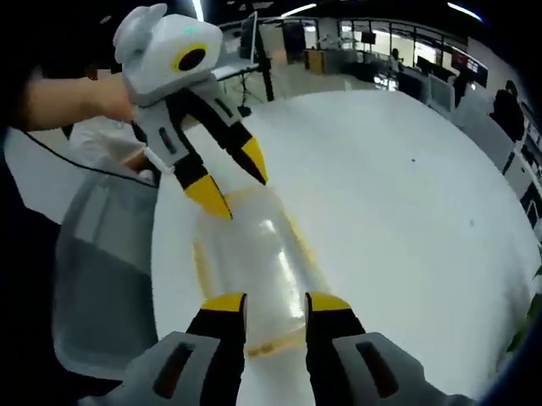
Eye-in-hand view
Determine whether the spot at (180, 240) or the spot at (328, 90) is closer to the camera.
spot at (180, 240)
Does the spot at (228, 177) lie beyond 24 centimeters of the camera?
yep
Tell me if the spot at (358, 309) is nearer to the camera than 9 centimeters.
nope
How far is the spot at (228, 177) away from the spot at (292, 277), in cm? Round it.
24
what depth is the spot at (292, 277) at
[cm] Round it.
22
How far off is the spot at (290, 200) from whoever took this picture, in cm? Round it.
30
